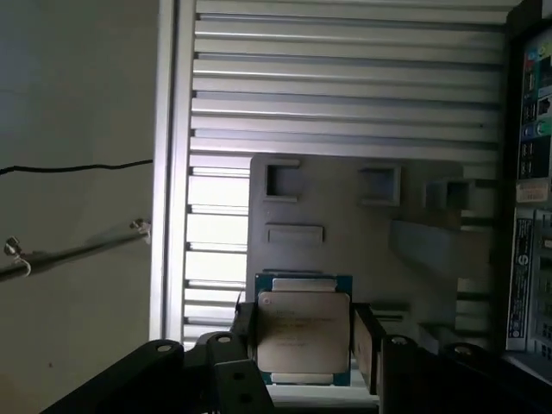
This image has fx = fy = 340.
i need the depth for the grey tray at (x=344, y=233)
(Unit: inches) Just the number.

13.7

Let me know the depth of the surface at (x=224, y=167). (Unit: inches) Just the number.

14.0

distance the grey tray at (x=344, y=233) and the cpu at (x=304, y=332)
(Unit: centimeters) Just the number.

20.3

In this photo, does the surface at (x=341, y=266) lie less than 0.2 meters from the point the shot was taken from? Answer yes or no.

no

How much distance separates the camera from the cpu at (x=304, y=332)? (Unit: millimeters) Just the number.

156

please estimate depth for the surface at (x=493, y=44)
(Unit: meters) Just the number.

0.343

